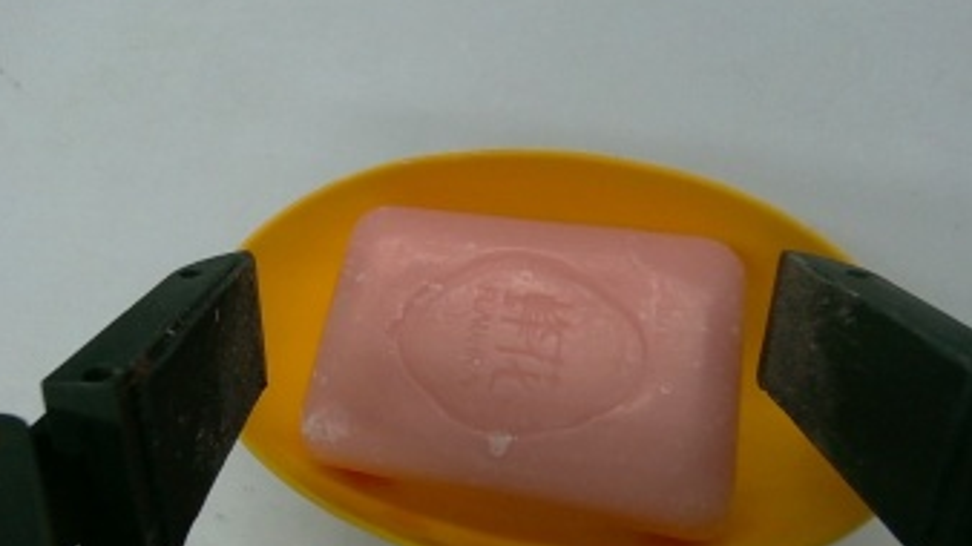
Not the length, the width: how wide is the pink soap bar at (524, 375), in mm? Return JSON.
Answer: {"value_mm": 48}
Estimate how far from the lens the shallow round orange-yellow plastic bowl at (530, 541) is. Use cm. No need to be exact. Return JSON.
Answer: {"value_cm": 11}
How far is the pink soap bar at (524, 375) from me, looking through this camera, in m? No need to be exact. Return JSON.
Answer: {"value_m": 0.11}
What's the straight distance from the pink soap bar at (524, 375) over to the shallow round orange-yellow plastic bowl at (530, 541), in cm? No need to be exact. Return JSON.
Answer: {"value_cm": 3}
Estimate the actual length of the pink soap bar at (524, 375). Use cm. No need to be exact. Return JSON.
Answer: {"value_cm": 7}
